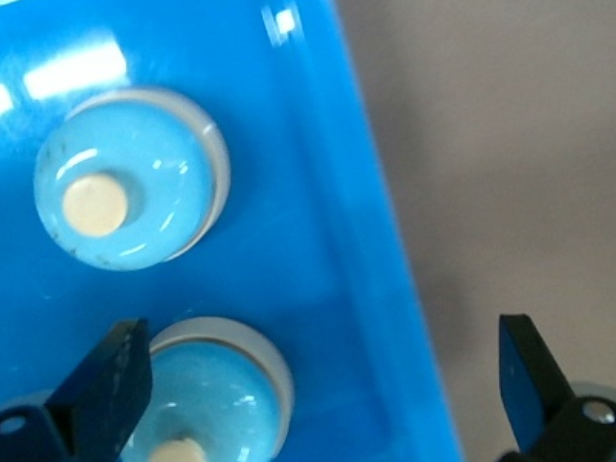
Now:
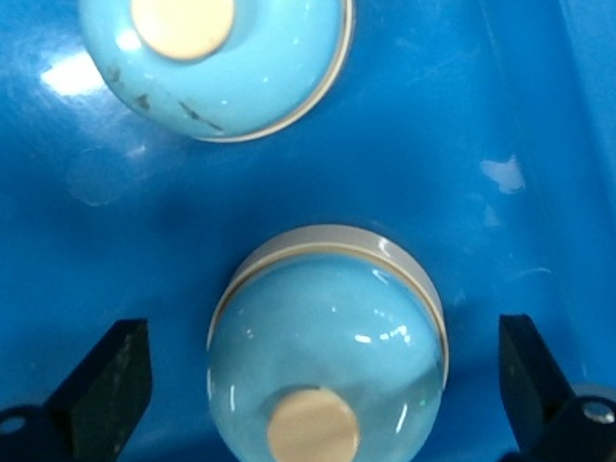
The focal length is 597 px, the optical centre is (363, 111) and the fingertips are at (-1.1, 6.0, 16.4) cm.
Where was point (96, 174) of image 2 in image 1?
[49, 277]
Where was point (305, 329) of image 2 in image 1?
[179, 396]
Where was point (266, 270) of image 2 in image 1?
[163, 350]
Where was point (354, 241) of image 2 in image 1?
[222, 333]
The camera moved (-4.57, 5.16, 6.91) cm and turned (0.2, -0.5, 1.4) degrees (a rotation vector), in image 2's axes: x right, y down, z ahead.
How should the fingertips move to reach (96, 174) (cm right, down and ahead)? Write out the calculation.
In image 1: (49, 277)
Lens distortion: small
With the camera's turn undone = (49, 277) rotated by (-0.2, 0.5, -1.4) degrees = (59, 286)
Parallax in y = 286 - 174 = 112 px
Pixels from centre = 286 - 111 = 175 px
Depth = (focal length · move down - pixels from centre · move ahead) / parallax = (597 · 5.16 - 175 · 6.91) / 112 = (3080.52 - 1209.25) / 112 = 1871.27 / 112 = 16.7 cm
Right of the camera = (x - centre x) · depth / focal length = (96 - 363) · 16.7 / 597 = -7.5 cm
Down from the camera = (y - centre y) · depth / focal length = (174 - 111) · 16.7 / 597 = 1.8 cm
Offset = (right, down, depth) - fingertips = (-7.5, 1.8, 16.7) - (-1.1, 6.0, 16.4) = (-6.4, -4.2, 0.3) cm
Is that point where the fingertips would close? no
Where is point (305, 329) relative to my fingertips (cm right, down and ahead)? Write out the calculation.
In image 1: (179, 396)
Lens distortion: small
With the camera's turn undone = (179, 396) rotated by (-0.2, 0.5, -1.4) degrees = (191, 402)
Parallax in x = 191 - 305 = -114 px
Pixels from centre = 191 - 363 = -172 px
Depth = (focal length · move right - pixels from centre · move ahead) / parallax = (597 · (-4.57) - (-172) · 6.91) / (-114) = (-2728.29 - (-1188.52)) / (-114) = -1539.77 / (-114) = 13.5 cm
Right of the camera = (x - centre x) · depth / focal length = (305 - 363) · 13.5 / 597 = -1.3 cm
Down from the camera = (y - centre y) · depth / focal length = (329 - 111) · 13.5 / 597 = 4.9 cm
Offset = (right, down, depth) - fingertips = (-1.3, 4.9, 13.5) - (-1.1, 6.0, 16.4) = (-0.2, -1.1, -2.9) cm
Is that point where the fingertips would close? maybe
